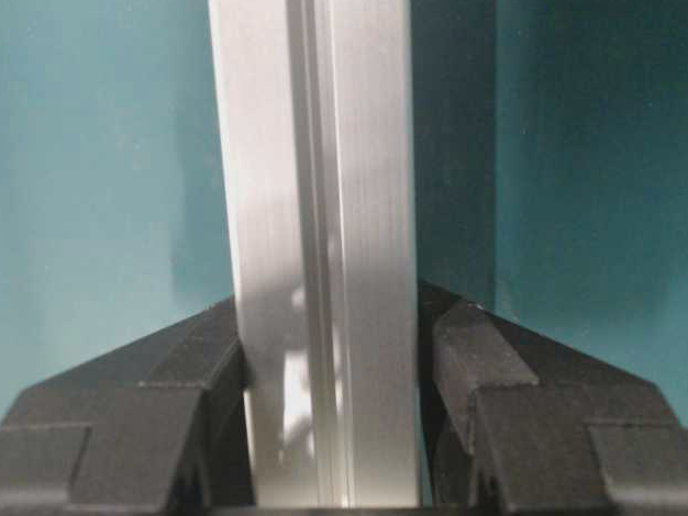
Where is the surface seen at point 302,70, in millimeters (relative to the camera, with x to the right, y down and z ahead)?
(-6, -27, 105)

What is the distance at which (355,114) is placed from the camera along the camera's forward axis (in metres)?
0.104

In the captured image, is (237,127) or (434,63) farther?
(434,63)

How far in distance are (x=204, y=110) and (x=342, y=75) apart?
2.24 inches

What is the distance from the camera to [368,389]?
112 millimetres

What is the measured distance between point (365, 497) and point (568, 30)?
0.099 m

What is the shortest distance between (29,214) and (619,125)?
0.425 feet

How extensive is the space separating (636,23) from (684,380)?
0.261 ft

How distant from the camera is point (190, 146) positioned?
15.4 cm

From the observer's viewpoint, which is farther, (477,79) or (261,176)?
(477,79)

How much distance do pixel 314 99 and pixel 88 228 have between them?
78mm

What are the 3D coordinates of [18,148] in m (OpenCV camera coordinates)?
(-0.071, -0.024, 0.156)

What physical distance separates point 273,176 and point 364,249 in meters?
0.018

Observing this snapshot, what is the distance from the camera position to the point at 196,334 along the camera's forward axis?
0.353 ft

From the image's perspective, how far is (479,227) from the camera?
0.156 metres

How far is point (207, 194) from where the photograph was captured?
0.157 meters

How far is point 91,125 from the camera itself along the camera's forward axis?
0.505ft

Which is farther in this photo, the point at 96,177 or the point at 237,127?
the point at 96,177

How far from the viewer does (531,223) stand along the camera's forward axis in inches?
6.12

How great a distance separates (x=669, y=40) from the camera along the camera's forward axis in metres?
0.144

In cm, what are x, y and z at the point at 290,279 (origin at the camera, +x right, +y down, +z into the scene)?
(-0.8, 0.3, 10.8)
